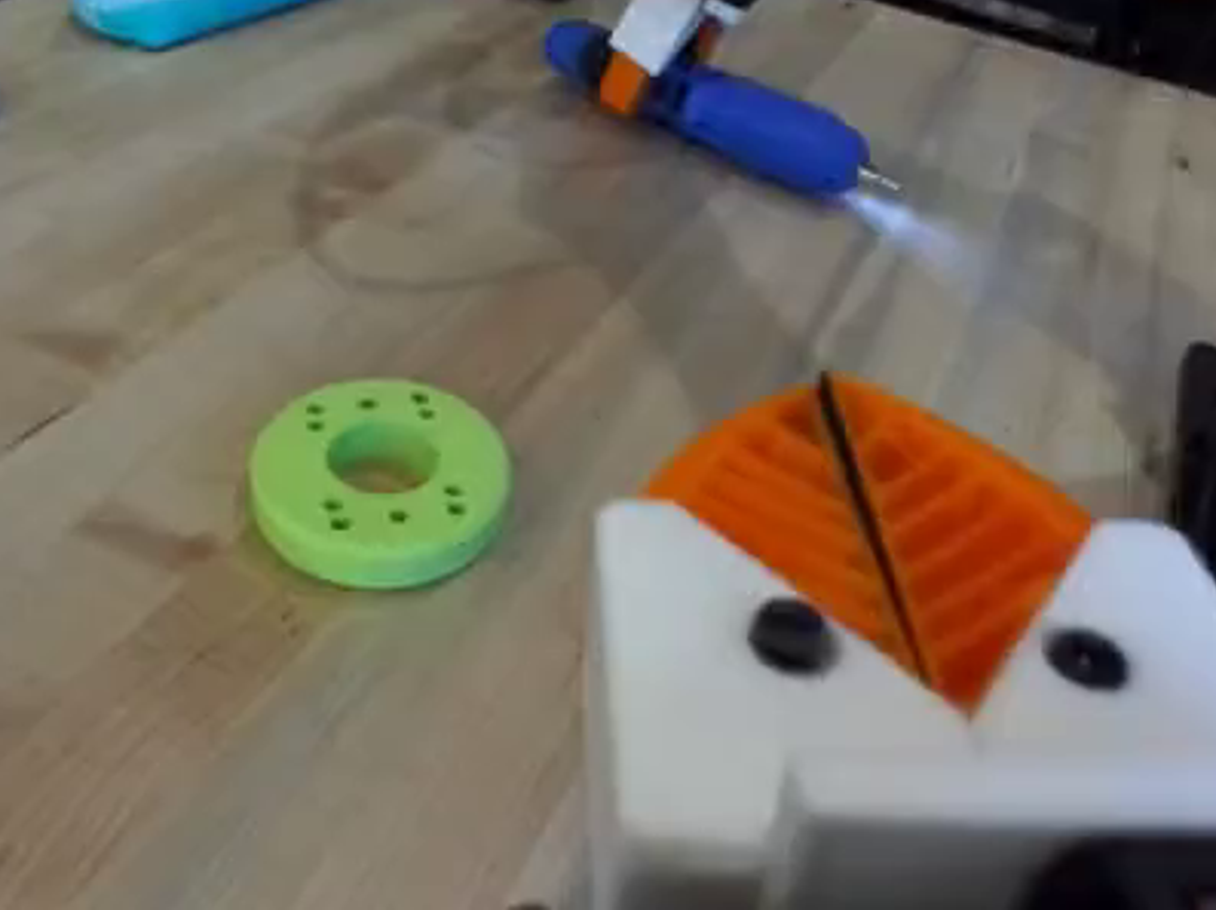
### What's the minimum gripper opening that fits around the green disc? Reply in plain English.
Looks like 86 millimetres.

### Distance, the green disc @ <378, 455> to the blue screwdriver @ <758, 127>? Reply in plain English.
Approximately 323 millimetres.

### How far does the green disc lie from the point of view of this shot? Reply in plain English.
Close to 403 millimetres.

